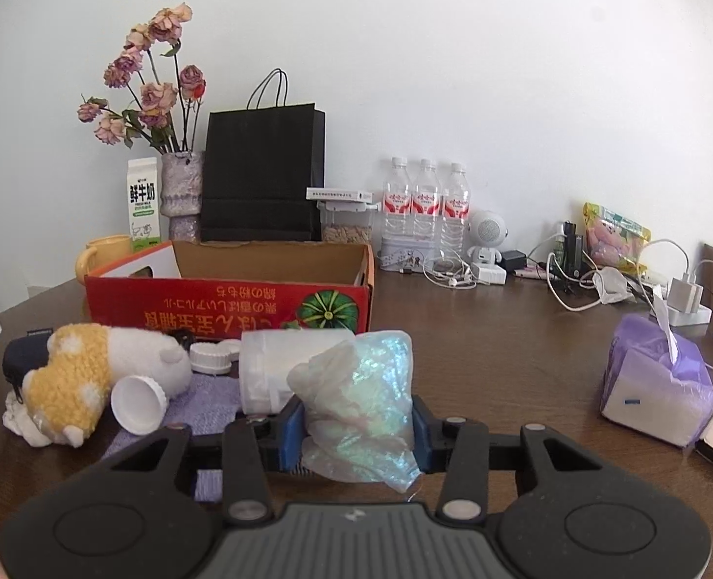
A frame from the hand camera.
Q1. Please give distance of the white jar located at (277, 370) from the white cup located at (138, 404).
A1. 10.2 centimetres

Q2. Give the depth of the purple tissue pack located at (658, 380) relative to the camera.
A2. 20.6 centimetres

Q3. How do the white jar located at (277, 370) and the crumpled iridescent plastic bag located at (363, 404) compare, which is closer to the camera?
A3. the crumpled iridescent plastic bag

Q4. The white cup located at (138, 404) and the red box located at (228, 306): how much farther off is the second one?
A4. 13.1 centimetres

